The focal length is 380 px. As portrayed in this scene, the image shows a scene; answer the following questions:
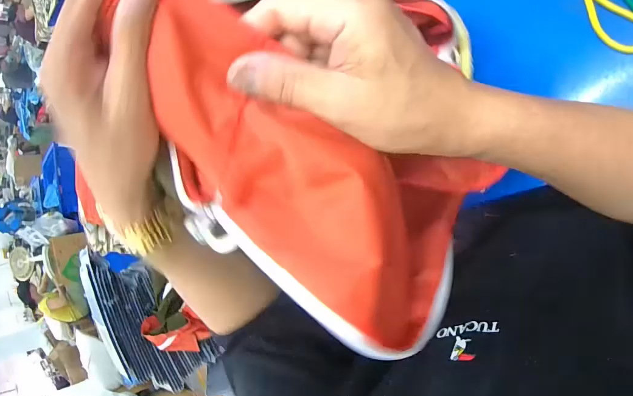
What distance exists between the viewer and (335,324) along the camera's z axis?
0.185 meters

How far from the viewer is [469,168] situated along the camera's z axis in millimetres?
304

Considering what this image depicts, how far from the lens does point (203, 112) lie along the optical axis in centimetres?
17.7

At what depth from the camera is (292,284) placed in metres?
0.188

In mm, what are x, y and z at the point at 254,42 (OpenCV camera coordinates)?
(-35, -75, 176)

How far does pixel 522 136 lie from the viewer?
183mm

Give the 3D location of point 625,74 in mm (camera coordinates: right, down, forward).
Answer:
(351, -140, 307)

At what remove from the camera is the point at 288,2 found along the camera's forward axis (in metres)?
0.161

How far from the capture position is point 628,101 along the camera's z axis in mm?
313

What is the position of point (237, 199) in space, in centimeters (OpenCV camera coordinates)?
(-4.4, 0.2, 20.3)

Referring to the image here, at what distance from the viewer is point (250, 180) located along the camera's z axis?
0.197 meters

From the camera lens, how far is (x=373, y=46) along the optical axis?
158 mm

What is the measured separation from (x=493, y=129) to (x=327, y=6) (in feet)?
0.359
